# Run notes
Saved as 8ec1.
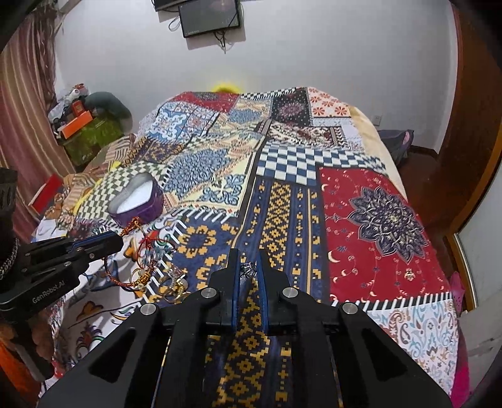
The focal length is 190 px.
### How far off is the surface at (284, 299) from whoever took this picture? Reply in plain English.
About 2.9 inches from the camera.

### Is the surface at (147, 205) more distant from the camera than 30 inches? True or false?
False

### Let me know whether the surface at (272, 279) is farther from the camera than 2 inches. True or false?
True

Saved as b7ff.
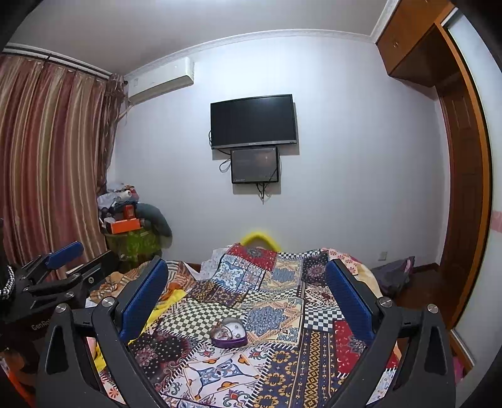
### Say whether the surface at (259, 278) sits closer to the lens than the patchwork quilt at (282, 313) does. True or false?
False

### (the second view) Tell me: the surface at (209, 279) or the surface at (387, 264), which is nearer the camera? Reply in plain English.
I'd say the surface at (209, 279).

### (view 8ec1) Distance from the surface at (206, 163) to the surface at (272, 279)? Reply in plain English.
Looks like 10.7 inches.

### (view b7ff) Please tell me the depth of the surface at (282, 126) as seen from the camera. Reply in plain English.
Depth: 57.6 inches.

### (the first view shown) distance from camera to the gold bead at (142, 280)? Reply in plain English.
The gold bead at (142, 280) sits about 6.3 inches away.

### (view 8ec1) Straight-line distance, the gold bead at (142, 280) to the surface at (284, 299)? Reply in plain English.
Approximately 5.8 inches.

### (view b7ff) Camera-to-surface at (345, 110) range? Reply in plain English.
Maybe 54.1 inches.

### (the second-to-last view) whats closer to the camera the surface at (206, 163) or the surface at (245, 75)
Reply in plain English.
the surface at (206, 163)

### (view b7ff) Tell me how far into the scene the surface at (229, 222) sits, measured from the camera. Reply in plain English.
Roughly 68.9 inches.

